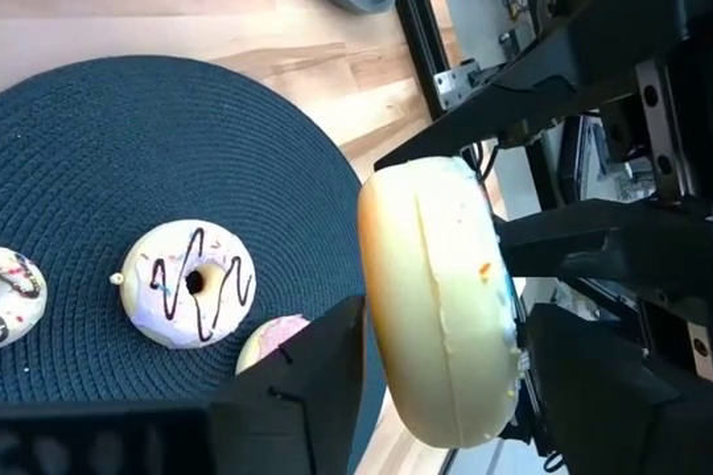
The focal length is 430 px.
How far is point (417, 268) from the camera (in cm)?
8.8
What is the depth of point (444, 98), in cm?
60.8
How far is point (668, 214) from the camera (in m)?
0.114
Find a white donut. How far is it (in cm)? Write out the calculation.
Position in the image: (17, 289)
Endpoints: (17, 253), (17, 339)
Apparent size = 339 − 253 = 86 px
Actual size ≈ 4.1 cm
Distance = focal length × actual size / apparent size = 430 × 4.1 / 86 = 20.5 cm
